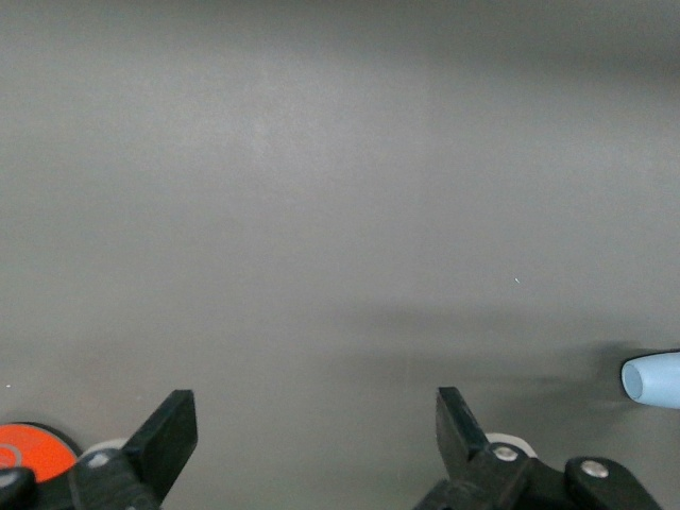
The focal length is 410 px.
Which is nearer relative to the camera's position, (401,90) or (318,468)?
(401,90)

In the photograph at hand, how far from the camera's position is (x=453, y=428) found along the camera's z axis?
0.125 metres

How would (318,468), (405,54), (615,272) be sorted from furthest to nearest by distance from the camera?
(318,468), (615,272), (405,54)

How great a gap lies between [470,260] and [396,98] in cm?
23.2

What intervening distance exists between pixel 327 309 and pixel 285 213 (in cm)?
14.1

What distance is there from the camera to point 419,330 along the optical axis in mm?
562

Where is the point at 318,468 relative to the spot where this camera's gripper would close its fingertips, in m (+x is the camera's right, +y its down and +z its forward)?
(-0.026, 0.238, 0.425)

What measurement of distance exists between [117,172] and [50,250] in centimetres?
14.3

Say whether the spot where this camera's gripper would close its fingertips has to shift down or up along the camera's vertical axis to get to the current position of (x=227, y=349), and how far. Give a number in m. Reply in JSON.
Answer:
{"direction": "down", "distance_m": 0.061}

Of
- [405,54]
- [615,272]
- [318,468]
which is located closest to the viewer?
[405,54]

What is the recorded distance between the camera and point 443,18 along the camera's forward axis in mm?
509

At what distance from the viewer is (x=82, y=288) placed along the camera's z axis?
0.558 meters

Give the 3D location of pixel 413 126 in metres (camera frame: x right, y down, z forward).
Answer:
(0.090, -0.170, 0.526)

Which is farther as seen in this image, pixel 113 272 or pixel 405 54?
pixel 113 272

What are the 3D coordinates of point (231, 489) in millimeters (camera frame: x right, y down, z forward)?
(-163, 335, 595)

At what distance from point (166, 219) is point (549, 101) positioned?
1.707 ft

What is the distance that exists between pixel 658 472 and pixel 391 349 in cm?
42.5

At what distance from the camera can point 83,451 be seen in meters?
0.589

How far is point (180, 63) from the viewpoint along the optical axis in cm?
51.8

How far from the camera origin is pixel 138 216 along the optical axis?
1.785 ft

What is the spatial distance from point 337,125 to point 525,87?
0.243 meters

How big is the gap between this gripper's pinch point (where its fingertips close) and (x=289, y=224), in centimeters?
39.9

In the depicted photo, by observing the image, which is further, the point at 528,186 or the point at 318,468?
the point at 318,468

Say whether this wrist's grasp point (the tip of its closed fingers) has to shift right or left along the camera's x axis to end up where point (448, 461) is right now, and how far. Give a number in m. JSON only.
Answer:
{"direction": "right", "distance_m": 0.045}

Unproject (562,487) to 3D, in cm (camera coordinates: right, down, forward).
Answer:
(5.3, 5.5, 9.8)

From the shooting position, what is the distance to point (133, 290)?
55.8 centimetres

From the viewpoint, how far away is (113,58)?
518 mm
